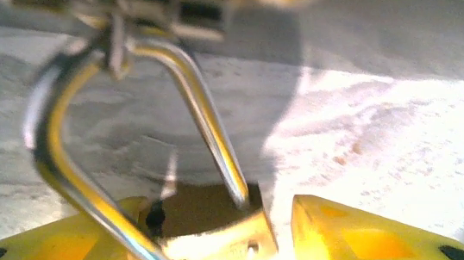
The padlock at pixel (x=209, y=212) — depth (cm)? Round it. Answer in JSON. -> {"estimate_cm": 9}
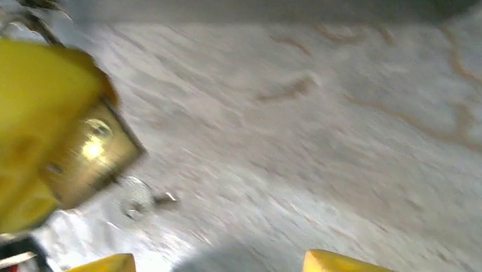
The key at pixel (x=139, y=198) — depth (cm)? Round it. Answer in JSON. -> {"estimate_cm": 19}
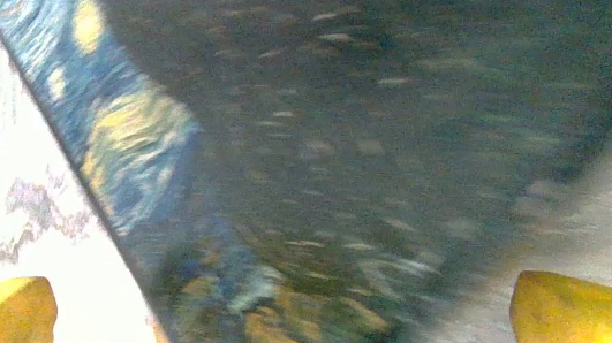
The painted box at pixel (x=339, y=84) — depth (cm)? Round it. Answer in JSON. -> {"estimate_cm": 6}
